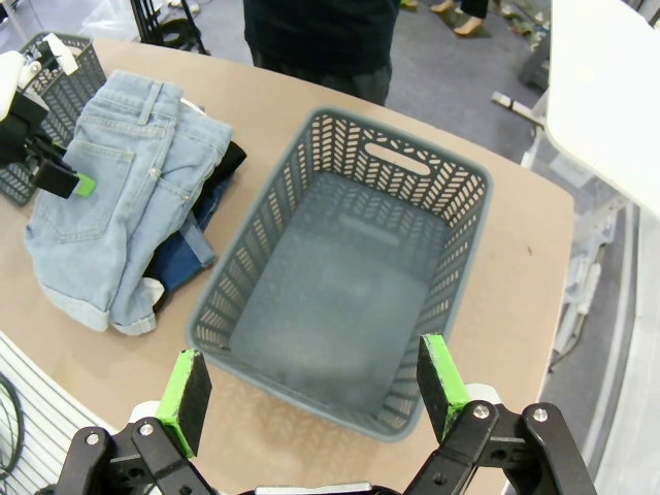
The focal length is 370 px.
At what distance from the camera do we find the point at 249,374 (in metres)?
0.320

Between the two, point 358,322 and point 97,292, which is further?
point 358,322

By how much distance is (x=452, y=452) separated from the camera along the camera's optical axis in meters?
0.079

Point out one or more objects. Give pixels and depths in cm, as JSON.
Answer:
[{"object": "black garment", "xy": [224, 163], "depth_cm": 46.2}]

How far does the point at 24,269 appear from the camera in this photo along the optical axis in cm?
45.0

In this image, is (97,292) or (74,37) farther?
(74,37)

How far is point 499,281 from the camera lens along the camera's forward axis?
47.6 cm

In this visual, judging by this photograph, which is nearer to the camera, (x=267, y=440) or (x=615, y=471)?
(x=267, y=440)

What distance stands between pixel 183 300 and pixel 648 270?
197.5cm

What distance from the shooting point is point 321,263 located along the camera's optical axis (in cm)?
47.0

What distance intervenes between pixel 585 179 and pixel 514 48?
1.072 meters

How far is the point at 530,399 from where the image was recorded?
1.378 feet

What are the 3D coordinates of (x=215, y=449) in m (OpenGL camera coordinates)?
(-0.136, -0.230, -0.390)

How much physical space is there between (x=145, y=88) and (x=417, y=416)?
457mm

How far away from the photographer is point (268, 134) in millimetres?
540

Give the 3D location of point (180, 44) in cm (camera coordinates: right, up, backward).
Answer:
(-84.5, 120.7, -178.1)

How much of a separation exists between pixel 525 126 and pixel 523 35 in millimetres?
975

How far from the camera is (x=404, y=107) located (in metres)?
1.704
